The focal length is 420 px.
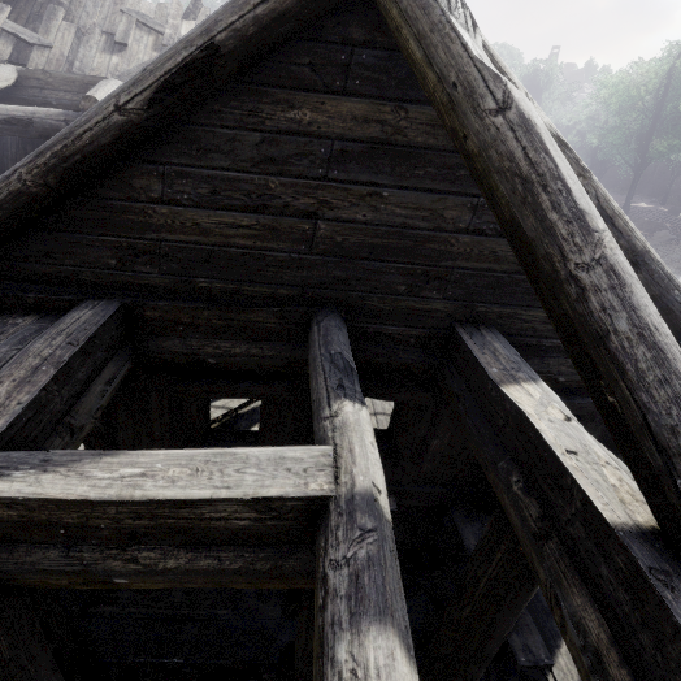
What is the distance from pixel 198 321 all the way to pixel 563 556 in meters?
3.64

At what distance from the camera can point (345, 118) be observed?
372 cm

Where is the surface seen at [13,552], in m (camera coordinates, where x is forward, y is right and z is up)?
(2.18, -1.81, -1.18)

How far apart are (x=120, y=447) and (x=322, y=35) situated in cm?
510

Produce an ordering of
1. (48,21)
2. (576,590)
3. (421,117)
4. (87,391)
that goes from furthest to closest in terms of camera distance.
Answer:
1. (48,21)
2. (421,117)
3. (87,391)
4. (576,590)

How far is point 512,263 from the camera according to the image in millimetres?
4419

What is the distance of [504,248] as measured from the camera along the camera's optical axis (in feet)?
14.3

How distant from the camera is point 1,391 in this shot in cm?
269

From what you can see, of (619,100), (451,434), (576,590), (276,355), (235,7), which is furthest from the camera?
(619,100)

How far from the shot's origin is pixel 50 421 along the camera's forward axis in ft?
9.56

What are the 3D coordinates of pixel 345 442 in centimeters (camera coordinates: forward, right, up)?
(251, 2, -62)

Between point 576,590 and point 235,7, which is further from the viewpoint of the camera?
point 235,7

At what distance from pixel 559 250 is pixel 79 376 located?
357 centimetres

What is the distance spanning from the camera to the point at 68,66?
1045 centimetres

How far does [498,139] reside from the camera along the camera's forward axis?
2416mm

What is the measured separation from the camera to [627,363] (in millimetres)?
2139

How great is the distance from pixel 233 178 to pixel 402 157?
5.20 feet

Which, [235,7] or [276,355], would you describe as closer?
[235,7]

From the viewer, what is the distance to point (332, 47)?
349cm

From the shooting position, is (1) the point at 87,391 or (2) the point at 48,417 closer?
(2) the point at 48,417

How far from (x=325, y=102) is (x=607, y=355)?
300 centimetres

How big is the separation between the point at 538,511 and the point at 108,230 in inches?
173

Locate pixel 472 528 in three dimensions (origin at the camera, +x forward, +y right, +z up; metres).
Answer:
(6.07, 1.87, -2.70)
